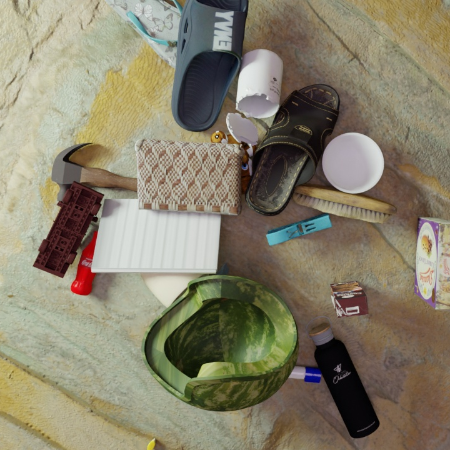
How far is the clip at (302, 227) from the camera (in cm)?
105.5
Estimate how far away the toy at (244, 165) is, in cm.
102.6
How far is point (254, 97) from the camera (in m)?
0.95
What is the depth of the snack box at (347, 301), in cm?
101.0
